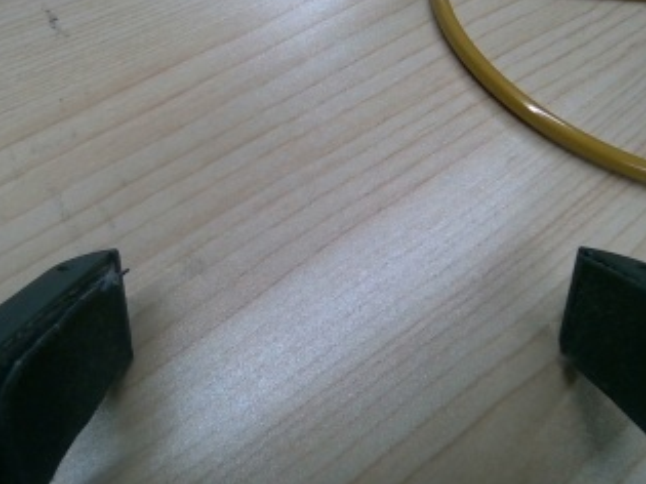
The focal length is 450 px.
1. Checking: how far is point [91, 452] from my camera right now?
~3.3 in
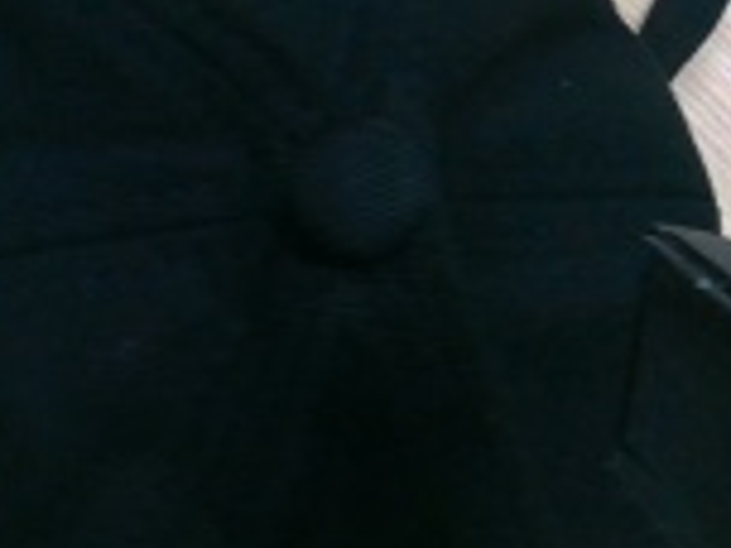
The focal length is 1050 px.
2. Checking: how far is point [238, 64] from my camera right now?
~5.3 in
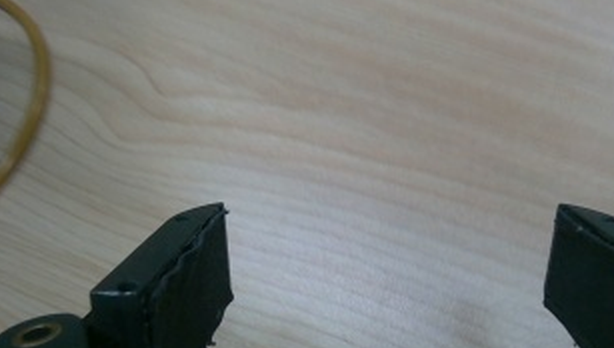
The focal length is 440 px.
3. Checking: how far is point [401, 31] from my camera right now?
~7.5 in
